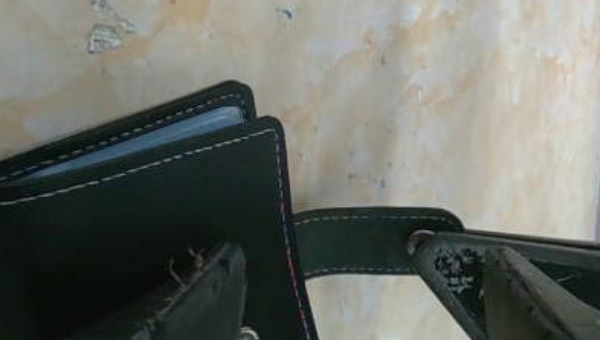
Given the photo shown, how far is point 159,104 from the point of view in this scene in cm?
15.0

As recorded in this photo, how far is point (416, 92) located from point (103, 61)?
0.14m

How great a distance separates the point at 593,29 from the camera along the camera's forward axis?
1.422ft

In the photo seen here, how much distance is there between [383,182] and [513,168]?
0.439ft

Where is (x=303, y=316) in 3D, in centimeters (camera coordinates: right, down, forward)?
(0.1, 3.7, 16.5)

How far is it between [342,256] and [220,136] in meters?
0.06

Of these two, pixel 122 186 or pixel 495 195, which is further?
pixel 495 195

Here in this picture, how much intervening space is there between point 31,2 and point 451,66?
0.590 ft

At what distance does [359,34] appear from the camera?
0.21 metres

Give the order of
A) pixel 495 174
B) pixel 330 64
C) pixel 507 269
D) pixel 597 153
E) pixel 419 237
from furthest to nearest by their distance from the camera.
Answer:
pixel 597 153 > pixel 495 174 > pixel 330 64 > pixel 419 237 > pixel 507 269

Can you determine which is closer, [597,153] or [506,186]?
[506,186]

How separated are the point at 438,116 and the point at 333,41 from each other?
8.0cm

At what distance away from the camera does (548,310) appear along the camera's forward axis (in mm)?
100

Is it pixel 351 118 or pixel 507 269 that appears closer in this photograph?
pixel 507 269

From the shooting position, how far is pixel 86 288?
12.7 cm

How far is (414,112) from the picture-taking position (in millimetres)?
246

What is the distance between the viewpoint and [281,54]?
18.1 centimetres

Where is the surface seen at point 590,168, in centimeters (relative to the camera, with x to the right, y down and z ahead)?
(21.7, -0.1, 47.4)

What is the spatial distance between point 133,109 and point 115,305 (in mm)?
42

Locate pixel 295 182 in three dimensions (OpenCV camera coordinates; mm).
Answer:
(-1, 4, 193)

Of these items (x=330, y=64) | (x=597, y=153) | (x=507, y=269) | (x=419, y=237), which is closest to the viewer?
(x=507, y=269)

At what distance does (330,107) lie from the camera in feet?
0.66

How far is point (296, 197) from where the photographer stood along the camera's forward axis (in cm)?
19.4
